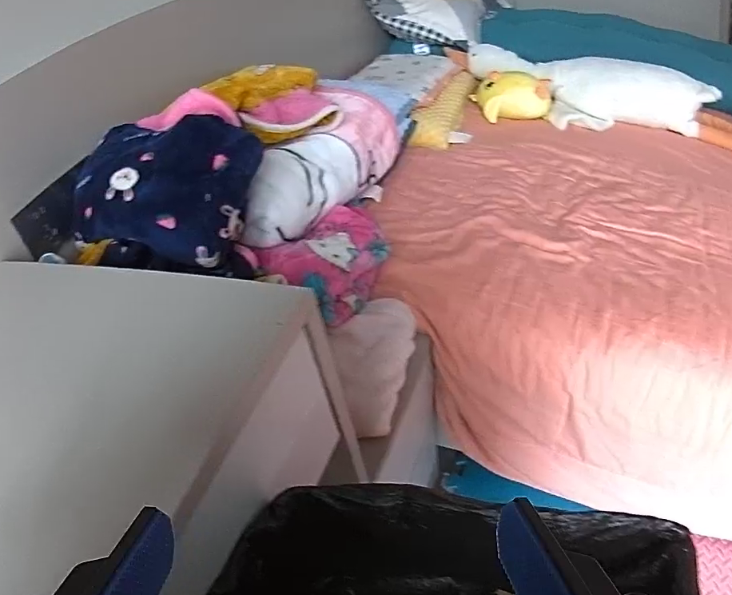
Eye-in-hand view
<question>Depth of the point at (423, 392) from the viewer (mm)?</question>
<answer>745 mm</answer>
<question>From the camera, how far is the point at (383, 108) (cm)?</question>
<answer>94.9 cm</answer>
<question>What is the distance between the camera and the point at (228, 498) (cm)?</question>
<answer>28.4 cm</answer>
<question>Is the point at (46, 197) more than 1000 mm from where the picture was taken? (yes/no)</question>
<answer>no</answer>
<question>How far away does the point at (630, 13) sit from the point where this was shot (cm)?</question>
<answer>198.4 cm</answer>
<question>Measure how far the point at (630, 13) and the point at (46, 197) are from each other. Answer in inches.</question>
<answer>105.9 in</answer>
